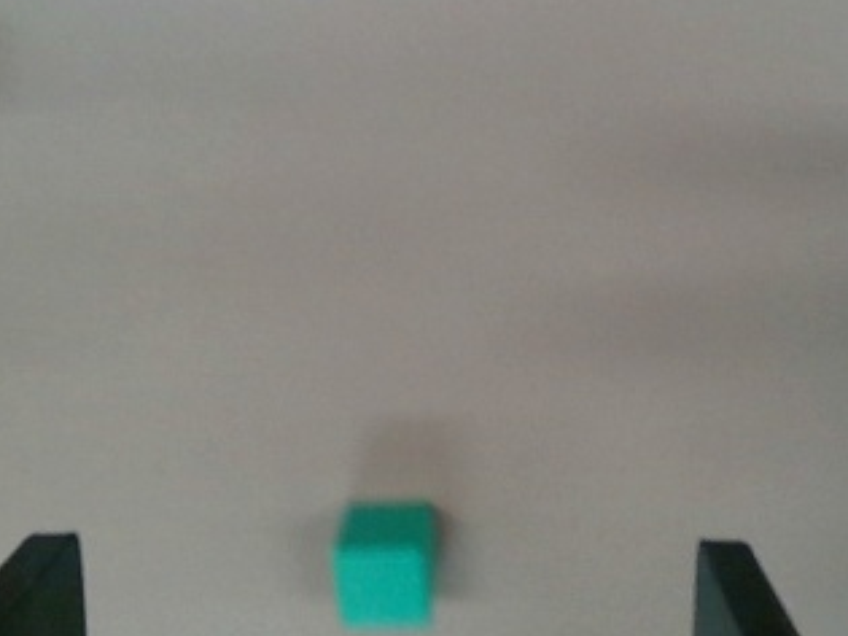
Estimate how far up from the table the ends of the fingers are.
The drop is 0.389 m.
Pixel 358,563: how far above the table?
It's 0.047 m up.
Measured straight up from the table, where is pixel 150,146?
Its height is 0.000 m.
